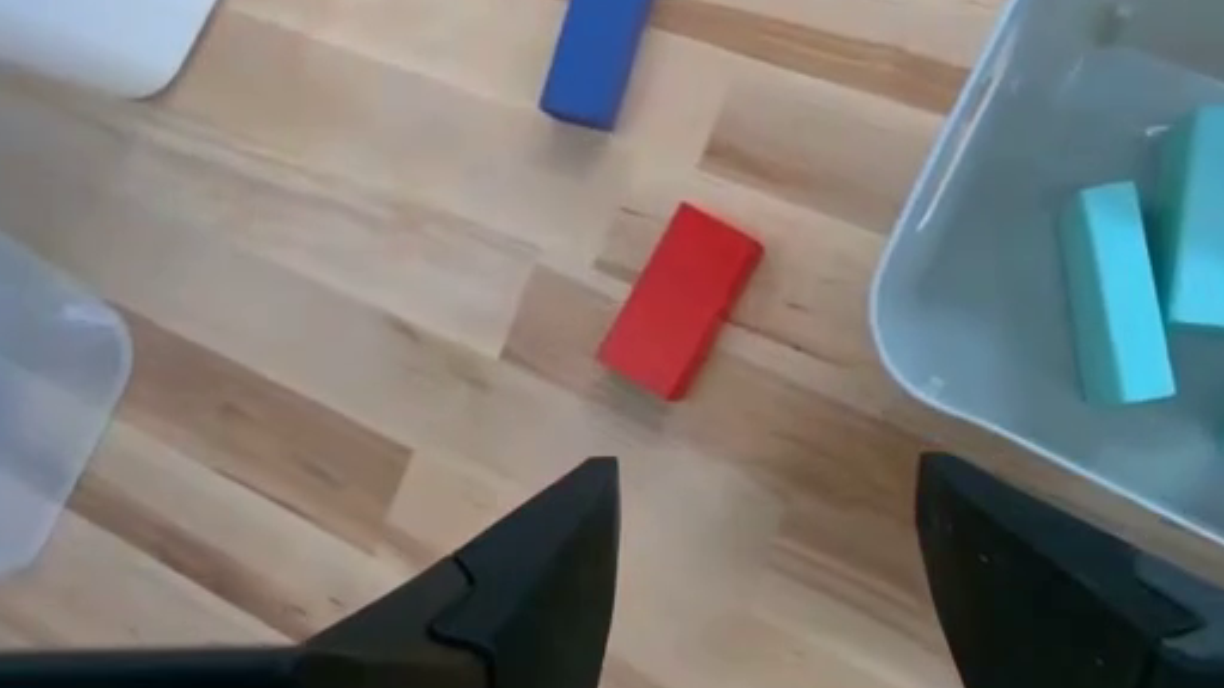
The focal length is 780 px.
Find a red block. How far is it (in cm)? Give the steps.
Pixel: (658, 340)
Endpoints: (636, 381), (724, 224)
Apparent size = √((724 - 636)² + (381 - 224)²) = 180 px
Physical size ≈ 5.9 cm
Distance from the camera = focal length × physical size / apparent size = 780 × 5.9 / 180 = 25.6 cm
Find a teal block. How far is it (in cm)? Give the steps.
Pixel: (1110, 280)
Endpoints: (1092, 190), (1131, 401)
Apparent size = √((1131 - 1092)² + (401 - 190)²) = 215 px
Physical size ≈ 5.9 cm
Distance from the camera = focal length × physical size / apparent size = 780 × 5.9 / 215 = 21.4 cm
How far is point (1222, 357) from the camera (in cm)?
23.5
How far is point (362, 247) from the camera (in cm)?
30.4
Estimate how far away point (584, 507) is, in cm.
8.8
